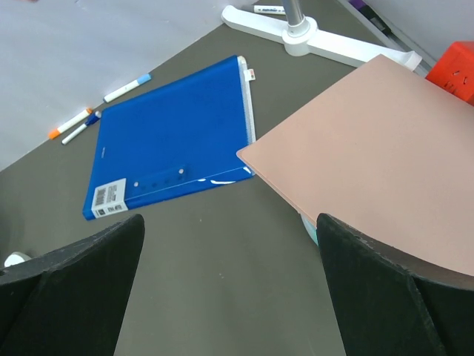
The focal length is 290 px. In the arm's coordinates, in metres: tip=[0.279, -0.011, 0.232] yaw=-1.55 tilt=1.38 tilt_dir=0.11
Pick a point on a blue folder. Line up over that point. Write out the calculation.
Blue folder: pixel (170, 141)
Where the gripper would land: (310, 281)
Gap right in the image: about -0.206 m
Gap up in the image: about 0.241 m
Image right, in the arm's axes = (cos(yaw), sin(yaw)) = (cos(-1.55), sin(-1.55)) = (0.021, -1.000)
Image up, in the arm's axes = (-sin(yaw), cos(yaw)) = (1.000, 0.021)
Move = gap right * image right + gap up * image up = -0.206 * (0.021, -1.000) + 0.241 * (1.000, 0.021) = (0.237, 0.211) m
New position = tip + move = (0.279, -0.011) + (0.237, 0.211) = (0.516, 0.200) m
Distance to move = sqrt(0.237^2 + 0.211^2) = 0.317 m
Lined up before moving (within 0.02 m)? 0.317 >= 0.02, so no
